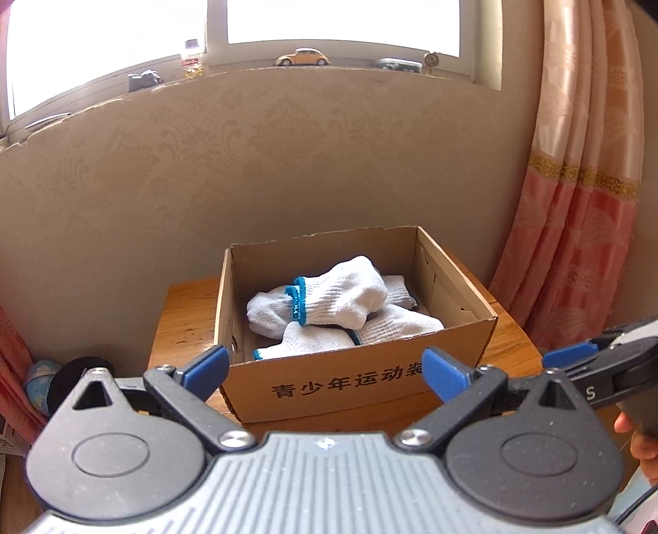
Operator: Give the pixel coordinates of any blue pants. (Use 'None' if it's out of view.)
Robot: None
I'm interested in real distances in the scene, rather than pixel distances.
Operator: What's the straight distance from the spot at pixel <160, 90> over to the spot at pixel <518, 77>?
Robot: roughly 34.9 inches
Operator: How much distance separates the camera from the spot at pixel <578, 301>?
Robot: roughly 30.6 inches
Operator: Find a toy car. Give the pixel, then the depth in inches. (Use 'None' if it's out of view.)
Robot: <301, 56>, 20.1 inches
